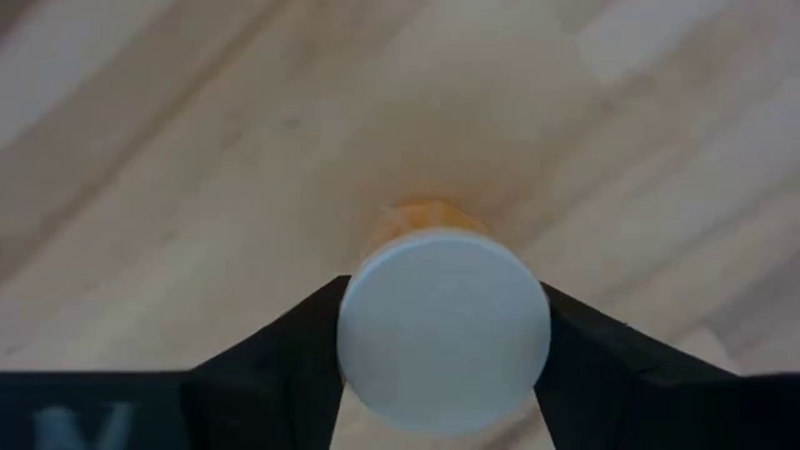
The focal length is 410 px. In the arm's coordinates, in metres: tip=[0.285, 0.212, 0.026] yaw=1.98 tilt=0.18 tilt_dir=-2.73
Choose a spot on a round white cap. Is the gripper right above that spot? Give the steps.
Round white cap: at (445, 328)
Where the gripper would land: (440, 299)
Offset right in the image ≈ -0.001 m
Offset up in the image ≈ 0.005 m (measured in the arm's xy plane; from this camera angle, the point appears below the landing spot)
Image right, in the arm's axes = (cos(yaw), sin(yaw)) = (cos(1.98), sin(1.98)) = (-0.398, 0.917)
Image up, in the arm's axes = (-sin(yaw), cos(yaw)) = (-0.917, -0.398)
Move = offset right * image right + offset up * image up = -0.001 * (-0.398, 0.917) + 0.005 * (-0.917, -0.398) = (-0.004, -0.003) m
Goal = tip + move = (0.285, 0.212) + (-0.004, -0.003) = (0.281, 0.209) m
Distance to move = sqrt((-0.004)^2 + (-0.003)^2) = 0.005 m
Lined up (within 0.02 m)? 0.005 < 0.02, so yes
